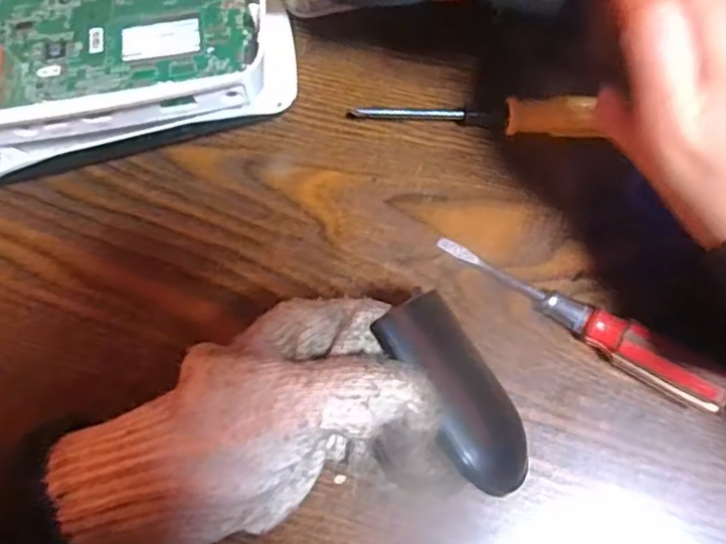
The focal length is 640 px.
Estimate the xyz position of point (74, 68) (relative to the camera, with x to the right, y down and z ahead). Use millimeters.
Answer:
(-140, -101, 311)

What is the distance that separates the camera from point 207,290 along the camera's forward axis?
1.070 feet

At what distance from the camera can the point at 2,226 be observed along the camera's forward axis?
13.24 inches

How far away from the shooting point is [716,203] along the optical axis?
0.662 ft

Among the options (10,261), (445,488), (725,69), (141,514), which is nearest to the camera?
(725,69)

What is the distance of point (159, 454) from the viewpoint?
234 millimetres

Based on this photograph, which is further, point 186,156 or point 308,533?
point 186,156

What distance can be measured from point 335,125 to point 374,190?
0.043 m

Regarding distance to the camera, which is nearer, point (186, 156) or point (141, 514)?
point (141, 514)

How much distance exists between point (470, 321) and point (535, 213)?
2.58 inches

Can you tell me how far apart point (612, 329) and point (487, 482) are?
90 millimetres

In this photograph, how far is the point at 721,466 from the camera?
28.9 centimetres

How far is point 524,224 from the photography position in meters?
0.320

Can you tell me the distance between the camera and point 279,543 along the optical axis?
29.2 cm

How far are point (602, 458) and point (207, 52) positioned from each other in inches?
10.51

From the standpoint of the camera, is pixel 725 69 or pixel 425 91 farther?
pixel 425 91

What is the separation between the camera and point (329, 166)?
331 mm

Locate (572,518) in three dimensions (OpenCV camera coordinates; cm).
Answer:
(9.3, 10.5, 28.9)

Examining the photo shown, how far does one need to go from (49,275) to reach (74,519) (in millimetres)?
142

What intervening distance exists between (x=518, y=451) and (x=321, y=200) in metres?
0.152

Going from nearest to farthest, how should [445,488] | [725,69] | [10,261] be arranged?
[725,69] < [445,488] < [10,261]

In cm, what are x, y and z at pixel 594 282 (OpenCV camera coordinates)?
(11.6, 0.4, 31.1)

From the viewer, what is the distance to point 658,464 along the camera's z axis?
0.292 metres
